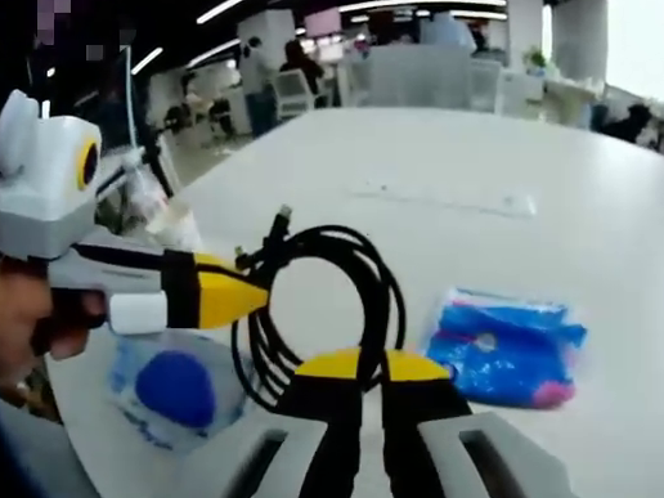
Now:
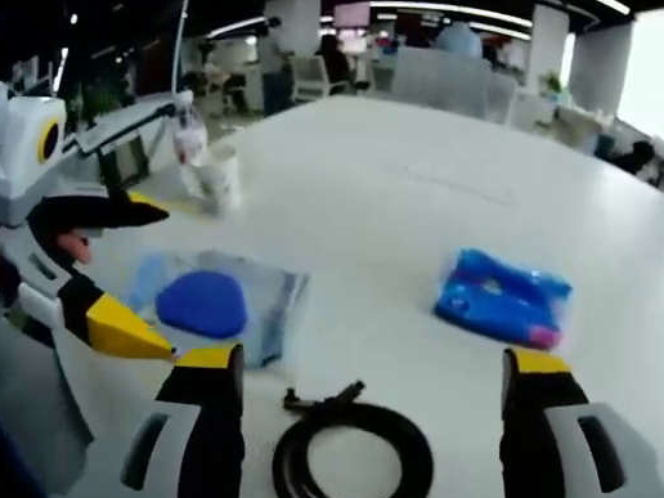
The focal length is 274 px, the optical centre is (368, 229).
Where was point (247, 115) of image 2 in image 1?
[235, 139]
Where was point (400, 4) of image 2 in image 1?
[371, 4]
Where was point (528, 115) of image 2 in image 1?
[517, 95]
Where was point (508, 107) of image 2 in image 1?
[496, 90]
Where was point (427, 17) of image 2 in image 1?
[399, 12]
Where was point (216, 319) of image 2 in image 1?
[187, 404]
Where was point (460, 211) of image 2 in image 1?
[448, 236]
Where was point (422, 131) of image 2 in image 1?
[403, 138]
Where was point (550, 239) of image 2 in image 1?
[558, 253]
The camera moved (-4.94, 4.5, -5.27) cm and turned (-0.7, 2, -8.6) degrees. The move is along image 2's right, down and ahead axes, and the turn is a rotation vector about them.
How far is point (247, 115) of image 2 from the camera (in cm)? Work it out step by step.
Same point in image 1: (235, 139)
Lens distortion: too large to triangulate
Depth ≈ 364.0 cm
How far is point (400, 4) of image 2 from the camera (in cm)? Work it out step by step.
Same point in image 1: (371, 4)
Lens distortion: too large to triangulate
Depth ≈ 402.3 cm
